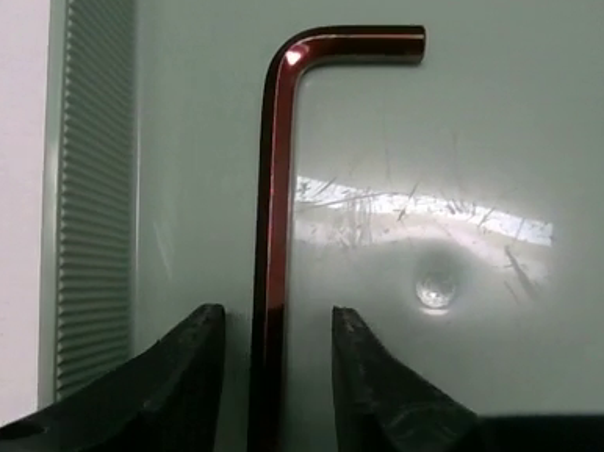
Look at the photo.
Prompt: How far does the camera sit from the point at <571, 437> (meters)?
Response: 0.037 metres

Prompt: Say the depth of the dark red L-shaped hex key at pixel <274, 215>. Use meters.
Response: 0.154 metres

Prompt: Which of these is closer to the viewer: the point at <7, 3> or the point at <596, 43>?
Response: the point at <596, 43>

Prompt: What's the distance to the point at <326, 63> from the camera position (meters)?
Response: 0.159 metres

Prompt: Find the distance between the dark red L-shaped hex key at pixel <274, 215> and the point at <596, 43>. Use meters.
Response: 0.090 metres

Prompt: Could you estimate how far the point at <93, 444> is from the camera (meters)?
Response: 0.072 metres

Prompt: Please compute the straight-line distance between the point at <7, 3> and the point at <326, 63>. Use meters.
Response: 0.310 metres

